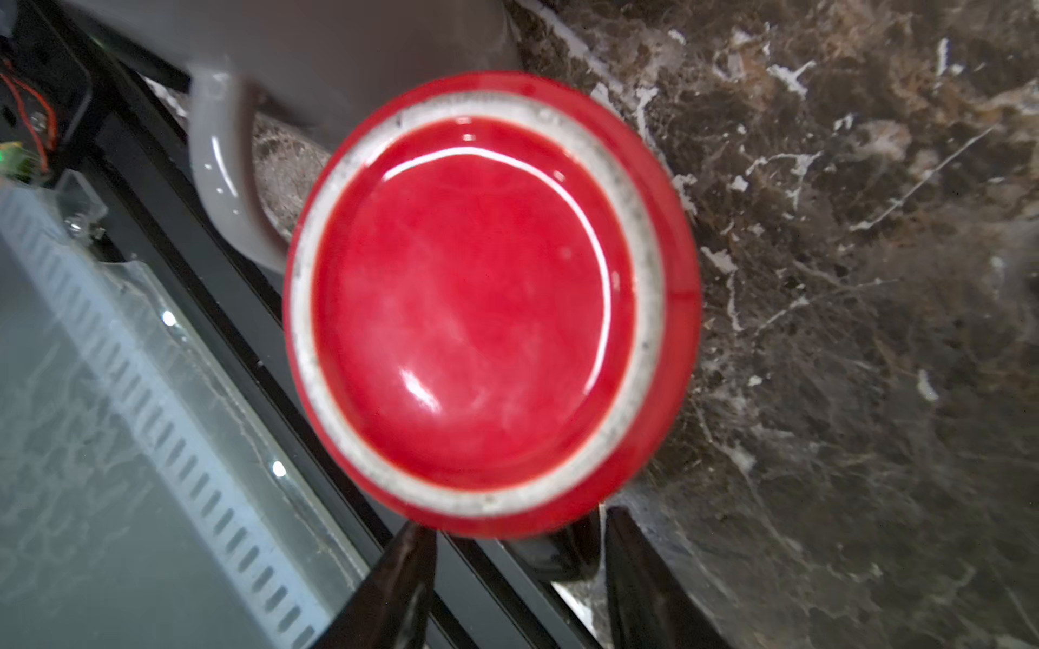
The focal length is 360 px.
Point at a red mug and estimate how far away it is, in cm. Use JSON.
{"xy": [492, 278], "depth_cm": 6.2}
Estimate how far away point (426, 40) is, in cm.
9.2
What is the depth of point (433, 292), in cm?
6.4
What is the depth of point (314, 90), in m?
0.082
